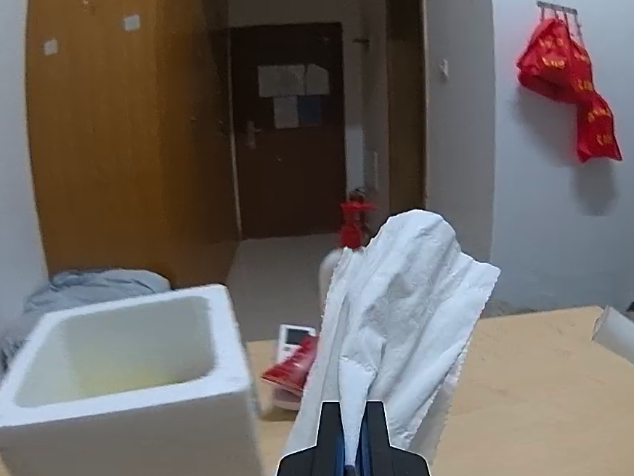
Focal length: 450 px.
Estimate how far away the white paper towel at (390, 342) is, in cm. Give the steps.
Physical span ≈ 5.3 cm
Edge pixels: (321, 324), (464, 361)
Span in pixels = √((464 - 321)² + (361 - 324)²) = 148 px
Distance from the camera = focal length · physical span / span in pixels = 450 · 5.3 / 148 = 16.1 cm
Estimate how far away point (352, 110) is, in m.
3.960
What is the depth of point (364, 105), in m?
3.822
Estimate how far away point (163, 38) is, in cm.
146.9
